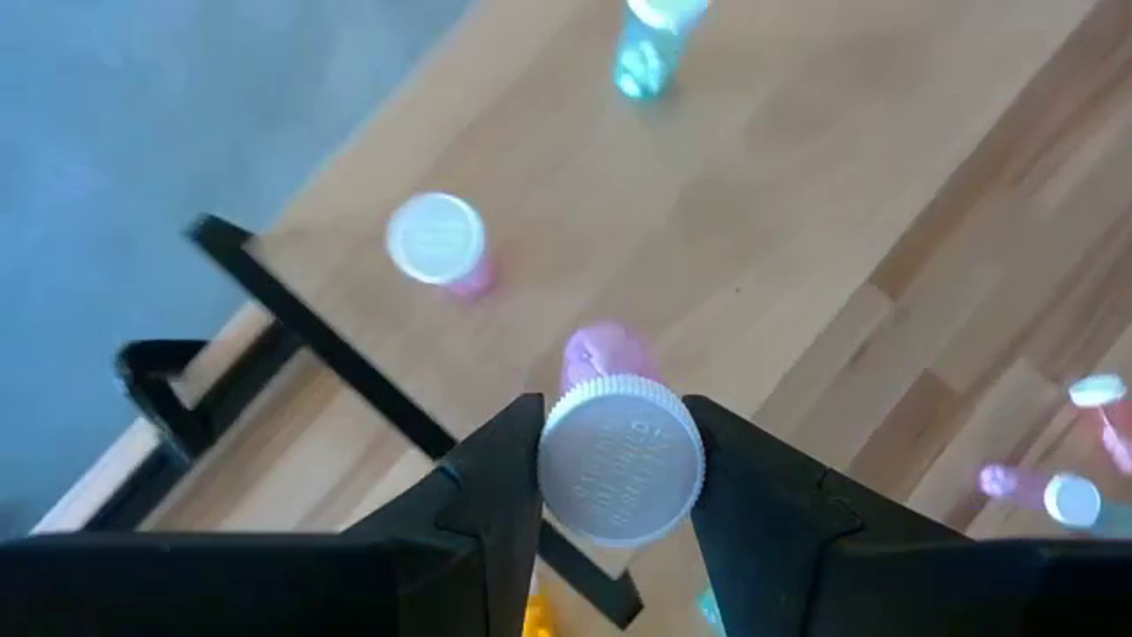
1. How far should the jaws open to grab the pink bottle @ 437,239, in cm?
3.0 cm
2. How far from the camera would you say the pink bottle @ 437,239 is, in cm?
16.7 cm
